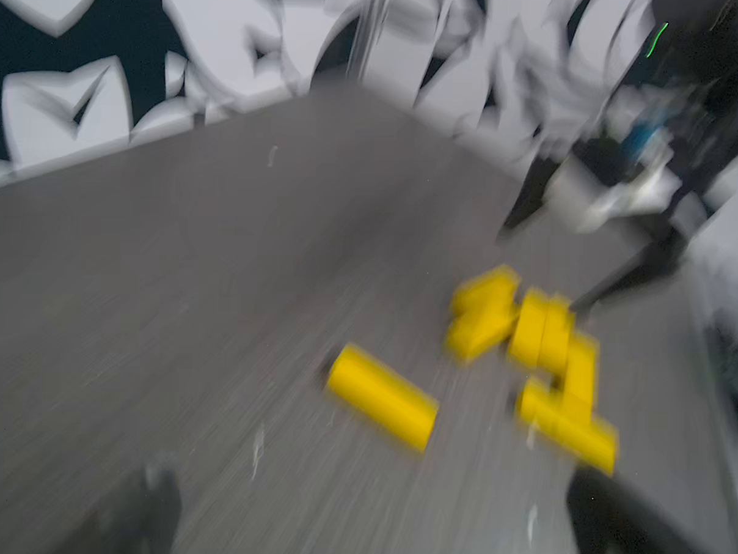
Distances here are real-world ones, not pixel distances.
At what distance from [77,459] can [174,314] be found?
116 millimetres

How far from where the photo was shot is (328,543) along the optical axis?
0.860 ft

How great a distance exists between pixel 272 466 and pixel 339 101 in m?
0.625

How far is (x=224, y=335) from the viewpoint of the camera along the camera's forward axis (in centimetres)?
33.9

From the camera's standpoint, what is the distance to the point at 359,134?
2.190ft

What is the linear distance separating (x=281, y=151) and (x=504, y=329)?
366 mm

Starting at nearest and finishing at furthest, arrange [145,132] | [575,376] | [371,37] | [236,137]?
1. [575,376]
2. [145,132]
3. [236,137]
4. [371,37]

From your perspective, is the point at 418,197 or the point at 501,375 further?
the point at 418,197

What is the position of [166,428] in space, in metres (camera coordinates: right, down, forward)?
(-0.137, 0.094, 0.279)

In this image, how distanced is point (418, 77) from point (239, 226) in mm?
588

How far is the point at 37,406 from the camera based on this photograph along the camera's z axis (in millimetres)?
266

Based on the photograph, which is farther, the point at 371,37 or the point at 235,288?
the point at 371,37

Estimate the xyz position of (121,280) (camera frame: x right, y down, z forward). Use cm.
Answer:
(-21.1, 0.2, 34.7)

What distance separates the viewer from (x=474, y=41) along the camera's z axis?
765 mm

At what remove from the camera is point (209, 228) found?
0.420 metres

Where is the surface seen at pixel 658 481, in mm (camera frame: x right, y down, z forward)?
(249, 164, 365)

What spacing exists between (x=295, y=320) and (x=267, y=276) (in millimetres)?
55

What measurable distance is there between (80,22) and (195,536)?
43.2 cm

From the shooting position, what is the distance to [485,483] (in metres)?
0.318

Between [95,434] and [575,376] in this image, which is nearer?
[95,434]

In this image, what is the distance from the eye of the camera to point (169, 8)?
0.450m

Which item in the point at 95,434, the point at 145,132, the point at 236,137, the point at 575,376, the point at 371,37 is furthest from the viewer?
the point at 371,37

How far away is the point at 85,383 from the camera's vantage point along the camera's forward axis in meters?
0.283
